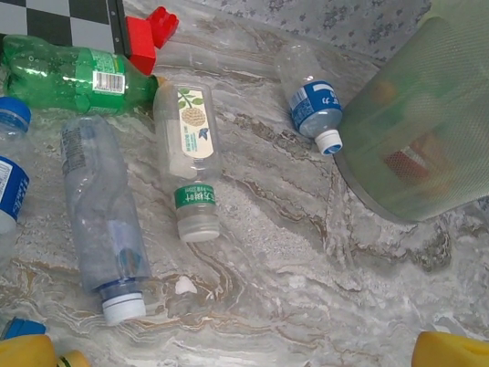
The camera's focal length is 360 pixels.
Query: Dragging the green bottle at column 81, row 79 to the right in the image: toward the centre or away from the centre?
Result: toward the centre
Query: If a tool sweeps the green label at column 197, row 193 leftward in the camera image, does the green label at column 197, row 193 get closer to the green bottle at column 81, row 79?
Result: yes
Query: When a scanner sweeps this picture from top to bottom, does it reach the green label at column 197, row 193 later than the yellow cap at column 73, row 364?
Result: no
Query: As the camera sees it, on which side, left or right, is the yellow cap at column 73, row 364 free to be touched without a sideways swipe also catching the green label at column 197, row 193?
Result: left
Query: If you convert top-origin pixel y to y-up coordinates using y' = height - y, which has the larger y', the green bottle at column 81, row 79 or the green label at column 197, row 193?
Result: the green bottle
